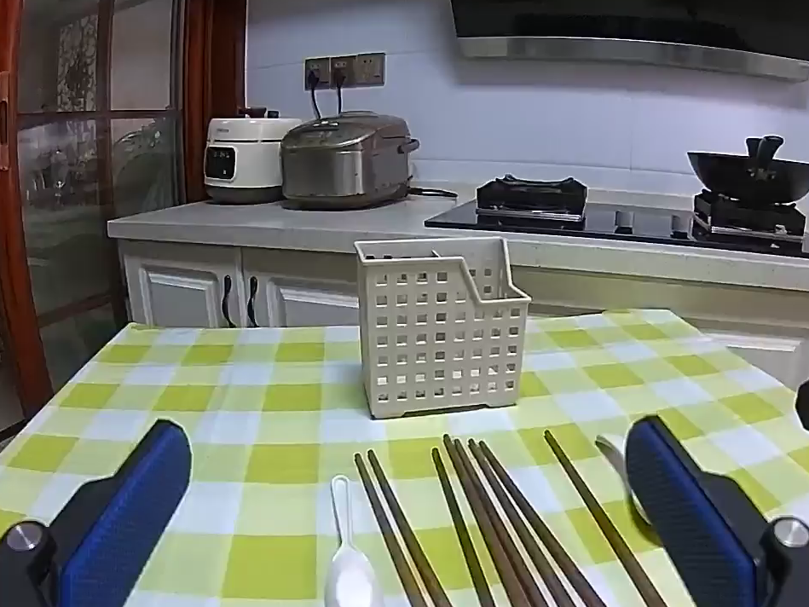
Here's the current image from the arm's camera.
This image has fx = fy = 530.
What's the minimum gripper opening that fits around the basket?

14.7 cm

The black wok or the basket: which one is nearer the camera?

the basket

